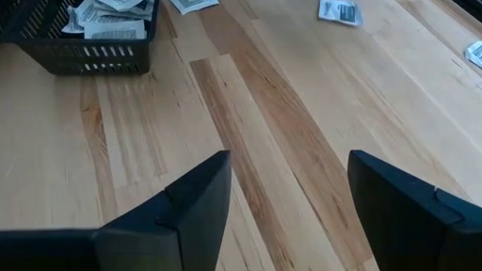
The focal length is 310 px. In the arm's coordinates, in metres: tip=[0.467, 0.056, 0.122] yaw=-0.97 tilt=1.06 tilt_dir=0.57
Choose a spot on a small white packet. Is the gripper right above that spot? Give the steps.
Small white packet: pixel (340, 10)
Going straight down, the gripper lands at: (271, 258)
Error right in the picture ≈ 0.094 m
Error up in the picture ≈ 0.303 m
Picture right, in the arm's axes = (cos(yaw), sin(yaw)) = (cos(-0.97), sin(-0.97)) = (0.565, -0.825)
Picture up, in the arm's axes = (-sin(yaw), cos(yaw)) = (0.825, 0.565)
Move = error right × picture right + error up × picture up = 0.094 × (0.565, -0.825) + 0.303 × (0.825, 0.565) = (0.303, 0.094) m
New position = tip + move = (0.467, 0.056) + (0.303, 0.094) = (0.770, 0.150) m
Distance to move = √(0.303² + 0.094²) = 0.317 m
Lined up (within 0.02 m)? 0.317 ≥ 0.02, so no
